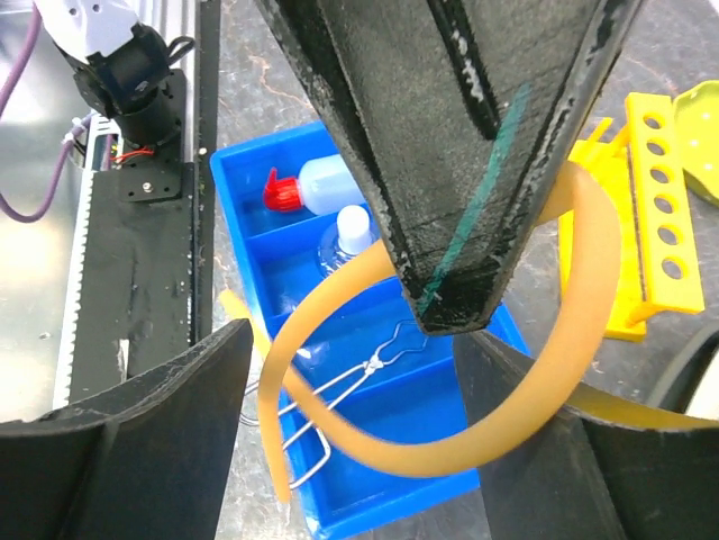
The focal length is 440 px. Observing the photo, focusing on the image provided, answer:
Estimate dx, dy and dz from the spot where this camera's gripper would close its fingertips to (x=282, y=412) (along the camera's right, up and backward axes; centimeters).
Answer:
(-5.3, -8.2, -17.1)

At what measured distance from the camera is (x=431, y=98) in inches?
2.72

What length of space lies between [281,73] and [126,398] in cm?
57.3

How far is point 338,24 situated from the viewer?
71mm

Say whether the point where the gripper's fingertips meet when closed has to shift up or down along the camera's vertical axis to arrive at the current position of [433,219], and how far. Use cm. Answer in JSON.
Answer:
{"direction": "up", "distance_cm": 2.9}

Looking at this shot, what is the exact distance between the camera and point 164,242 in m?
0.475

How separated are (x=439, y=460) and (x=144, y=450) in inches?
2.16

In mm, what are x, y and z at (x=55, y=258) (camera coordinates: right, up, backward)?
(-326, 14, -470)

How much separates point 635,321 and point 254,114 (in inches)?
18.95

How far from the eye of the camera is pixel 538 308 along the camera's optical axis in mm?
444

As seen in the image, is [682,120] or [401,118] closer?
[401,118]

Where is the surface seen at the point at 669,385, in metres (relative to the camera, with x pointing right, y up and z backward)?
(0.252, -0.092, -0.352)

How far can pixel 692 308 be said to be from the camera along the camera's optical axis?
13.65 inches

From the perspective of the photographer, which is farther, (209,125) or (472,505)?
(209,125)

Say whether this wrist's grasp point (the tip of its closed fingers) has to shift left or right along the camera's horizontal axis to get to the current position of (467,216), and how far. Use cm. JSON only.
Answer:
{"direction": "right", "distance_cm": 2.0}

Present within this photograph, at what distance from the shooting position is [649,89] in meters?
0.560

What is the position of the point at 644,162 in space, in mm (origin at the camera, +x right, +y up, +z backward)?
(264, 100, -401)

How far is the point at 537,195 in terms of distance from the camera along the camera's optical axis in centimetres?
6.7

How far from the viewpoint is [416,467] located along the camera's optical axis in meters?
0.091

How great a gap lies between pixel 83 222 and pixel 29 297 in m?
0.096

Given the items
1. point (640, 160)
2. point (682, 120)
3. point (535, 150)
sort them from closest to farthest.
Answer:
point (535, 150)
point (640, 160)
point (682, 120)

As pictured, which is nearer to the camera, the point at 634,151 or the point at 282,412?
the point at 282,412

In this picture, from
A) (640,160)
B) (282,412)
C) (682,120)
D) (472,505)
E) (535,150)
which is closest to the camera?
(535,150)

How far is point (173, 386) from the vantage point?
90 millimetres

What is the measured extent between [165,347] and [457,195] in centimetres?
42.2

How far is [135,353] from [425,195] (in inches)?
16.97

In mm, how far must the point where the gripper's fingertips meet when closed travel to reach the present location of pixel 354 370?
222
